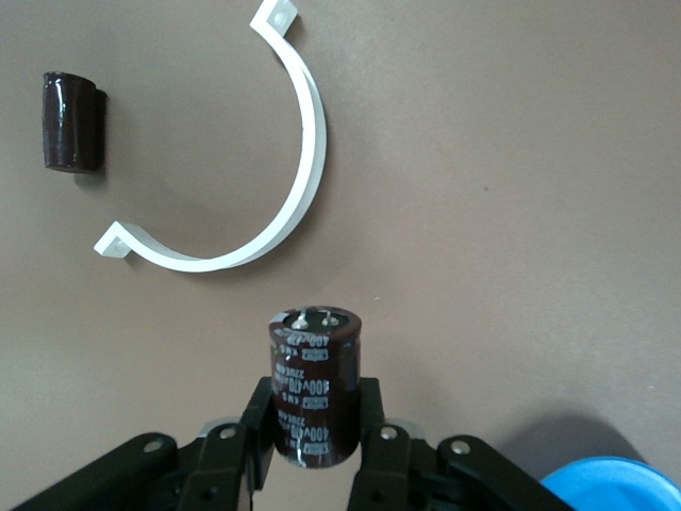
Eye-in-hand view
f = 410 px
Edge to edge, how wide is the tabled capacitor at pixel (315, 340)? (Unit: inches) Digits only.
1.1

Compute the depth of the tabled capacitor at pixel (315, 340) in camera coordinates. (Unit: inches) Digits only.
4.7

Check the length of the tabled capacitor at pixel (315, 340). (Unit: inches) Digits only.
2.0

